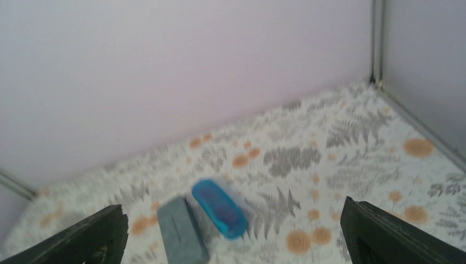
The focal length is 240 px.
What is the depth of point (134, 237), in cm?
52.9
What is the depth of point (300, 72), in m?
0.63
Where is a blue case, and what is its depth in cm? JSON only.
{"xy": [223, 212], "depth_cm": 45.1}
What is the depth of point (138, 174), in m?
0.69
